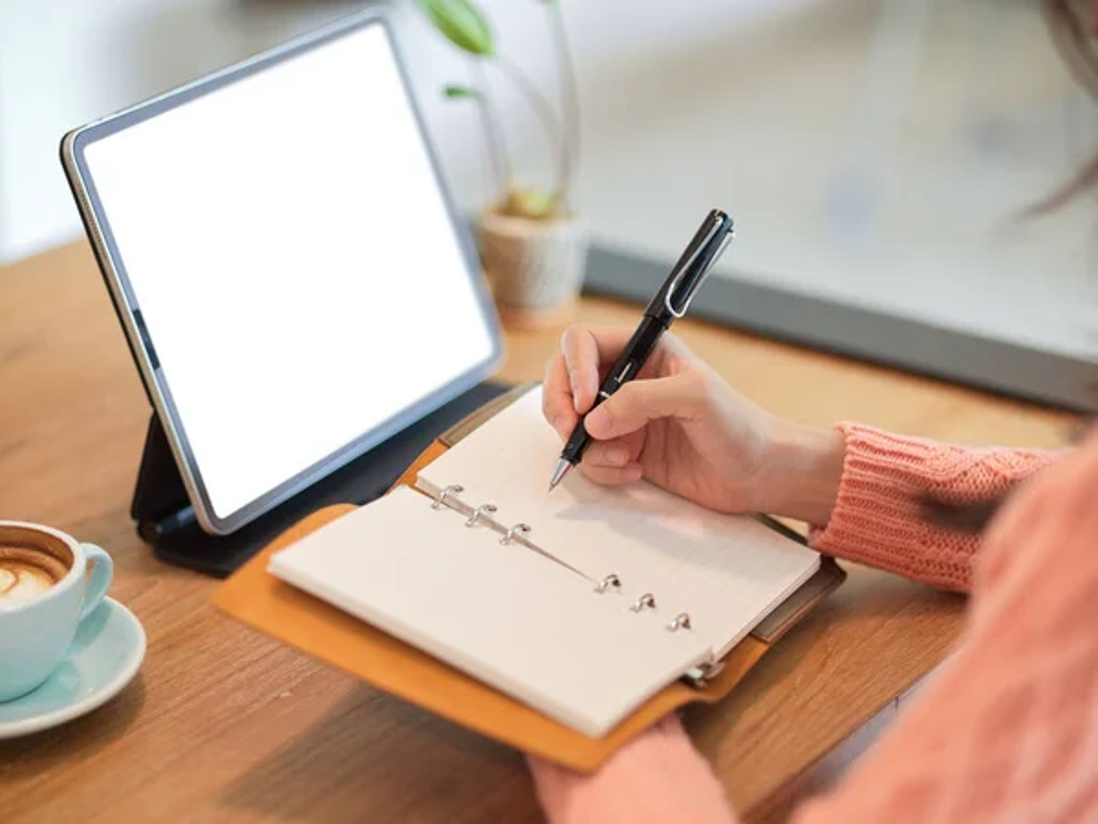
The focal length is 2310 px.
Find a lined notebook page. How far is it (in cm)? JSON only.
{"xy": [489, 608], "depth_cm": 93.7}
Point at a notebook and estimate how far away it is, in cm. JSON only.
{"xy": [548, 574], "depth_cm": 97.1}
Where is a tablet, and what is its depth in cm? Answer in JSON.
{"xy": [284, 264], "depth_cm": 110.2}
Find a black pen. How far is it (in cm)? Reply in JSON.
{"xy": [656, 323], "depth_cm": 105.0}
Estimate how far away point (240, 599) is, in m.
0.922
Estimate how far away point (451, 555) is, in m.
0.967
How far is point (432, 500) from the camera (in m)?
1.012
